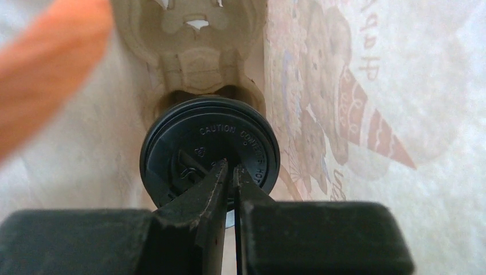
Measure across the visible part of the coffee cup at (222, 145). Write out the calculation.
True size ≈ 8.1 cm
Edge pixels: (140, 156), (276, 139)
Apparent size = √((276 - 140)² + (156 - 139)²) = 137 px
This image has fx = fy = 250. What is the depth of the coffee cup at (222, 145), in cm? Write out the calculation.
Distance from the camera = focal length · true size / apparent size = 250 · 8.1 / 137 = 14.8 cm
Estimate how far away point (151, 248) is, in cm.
4.1
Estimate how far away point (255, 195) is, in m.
0.092
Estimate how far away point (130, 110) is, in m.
0.217
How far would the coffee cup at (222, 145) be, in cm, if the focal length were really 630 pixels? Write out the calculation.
Distance from the camera = focal length · true size / apparent size = 630 · 8.1 / 137 = 37.2 cm
